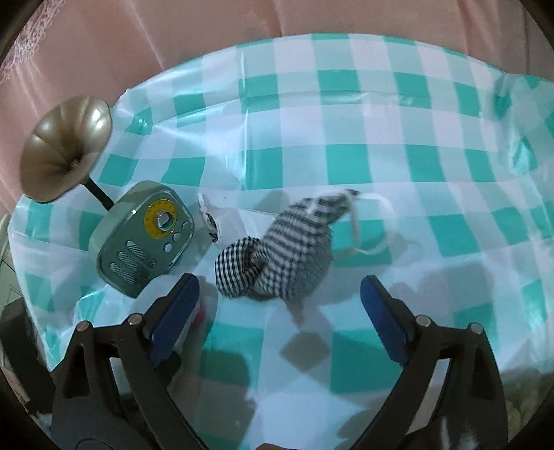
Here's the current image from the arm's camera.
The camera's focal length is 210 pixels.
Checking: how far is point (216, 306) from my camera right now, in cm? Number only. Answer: 18.0
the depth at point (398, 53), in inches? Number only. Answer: 8.2
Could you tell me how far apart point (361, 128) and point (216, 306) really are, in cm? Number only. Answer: 27.1
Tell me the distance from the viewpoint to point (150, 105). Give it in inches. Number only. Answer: 11.3
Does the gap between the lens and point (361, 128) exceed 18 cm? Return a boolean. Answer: true
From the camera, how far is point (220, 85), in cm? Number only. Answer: 26.5
